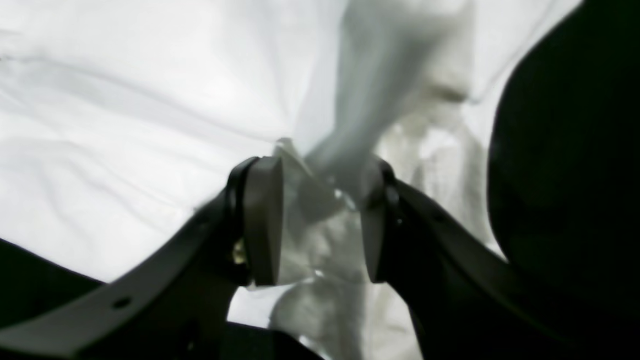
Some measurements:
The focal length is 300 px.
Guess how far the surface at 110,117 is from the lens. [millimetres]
149 millimetres

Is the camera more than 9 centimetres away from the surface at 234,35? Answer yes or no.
Yes

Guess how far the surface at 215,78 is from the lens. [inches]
5.7 inches

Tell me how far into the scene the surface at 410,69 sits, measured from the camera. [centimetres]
14.4 centimetres

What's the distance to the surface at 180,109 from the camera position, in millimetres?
148 millimetres

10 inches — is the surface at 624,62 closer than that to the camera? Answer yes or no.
Yes

